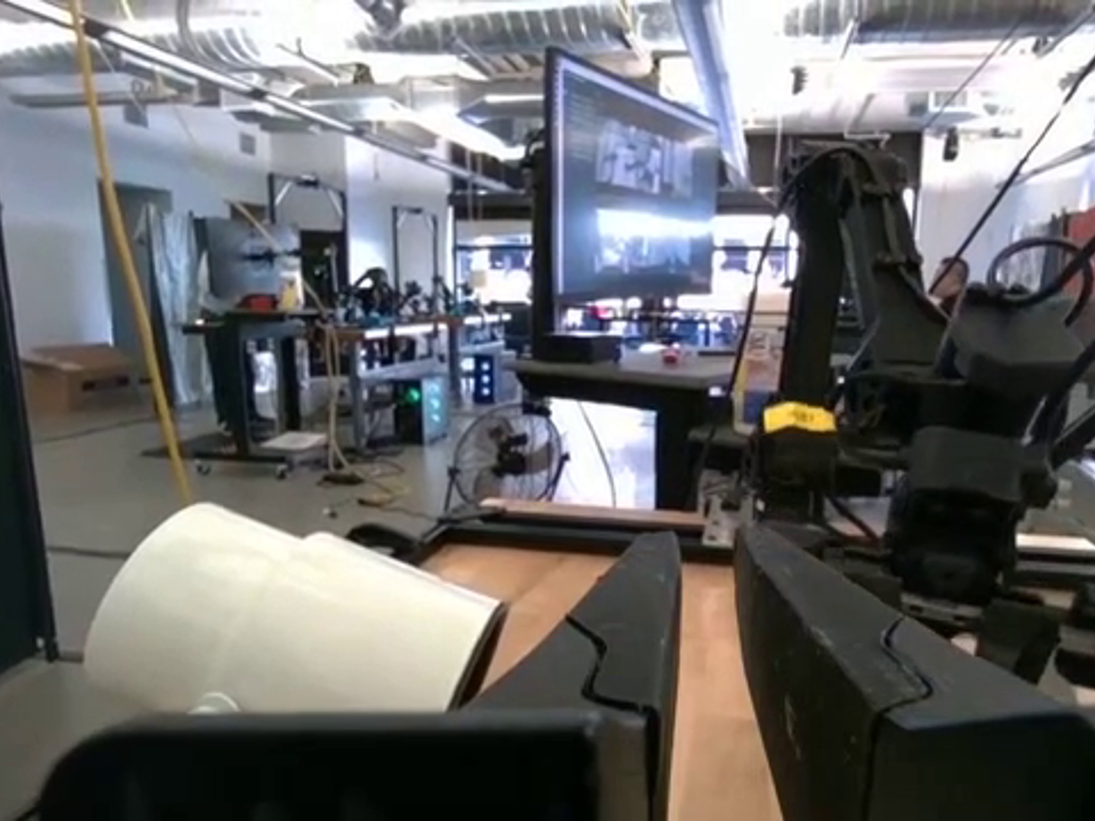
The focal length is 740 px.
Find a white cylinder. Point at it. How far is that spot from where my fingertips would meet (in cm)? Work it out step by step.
Where the fingertips would meet: pixel (699, 547), depth ~ 11.0 cm
White cylinder: pixel (284, 616), depth ~ 30.5 cm
Forward = object depth - fingertip depth = 30.5 - 11.0 = 19.5 cm
Right of the fingertips ~ -15.4 cm
Down from the fingertips ~ 6.3 cm
Total distance = sqrt(forward**2 + right**2 + down**2) = sqrt(19.5**2 + (-15.4)**2 + 6.3**2) = 25.6 cm
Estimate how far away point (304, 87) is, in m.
4.924
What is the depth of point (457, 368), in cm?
492.9
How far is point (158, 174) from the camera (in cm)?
484.1
